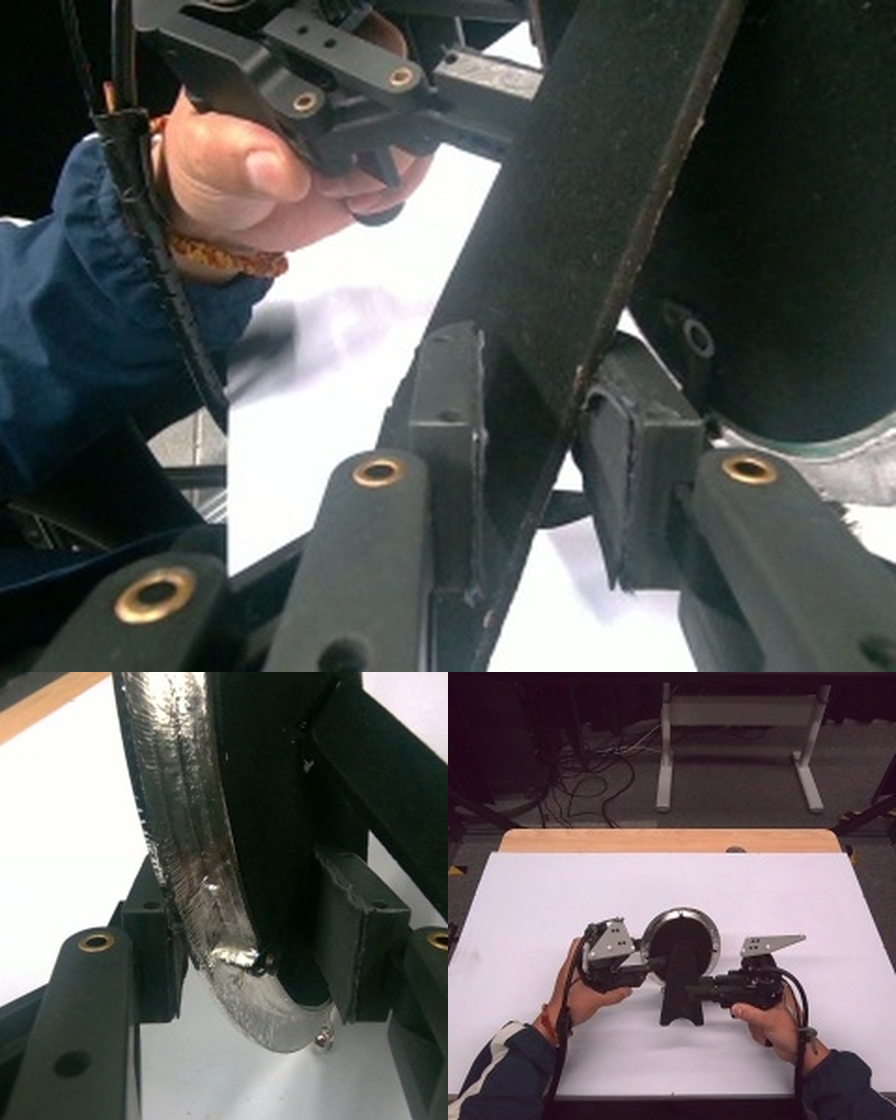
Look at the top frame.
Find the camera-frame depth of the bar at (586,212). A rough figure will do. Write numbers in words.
four inches
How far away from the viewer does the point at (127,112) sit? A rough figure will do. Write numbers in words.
nine inches
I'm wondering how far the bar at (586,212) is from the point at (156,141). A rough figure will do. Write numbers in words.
nine inches
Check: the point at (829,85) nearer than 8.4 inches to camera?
yes
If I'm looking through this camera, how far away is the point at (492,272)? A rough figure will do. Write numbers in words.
four inches
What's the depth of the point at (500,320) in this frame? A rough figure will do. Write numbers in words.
four inches
